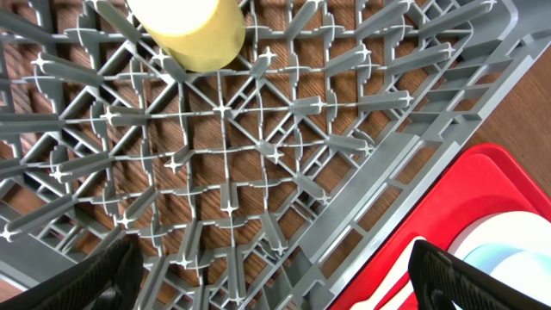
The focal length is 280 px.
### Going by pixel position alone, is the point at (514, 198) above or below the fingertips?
Above

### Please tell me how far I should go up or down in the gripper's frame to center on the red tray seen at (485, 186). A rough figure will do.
Down: 12 centimetres

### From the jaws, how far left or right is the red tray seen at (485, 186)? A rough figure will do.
Right: 27 centimetres

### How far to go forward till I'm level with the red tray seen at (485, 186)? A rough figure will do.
23 centimetres

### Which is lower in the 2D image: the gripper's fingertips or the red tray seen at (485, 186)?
The gripper's fingertips

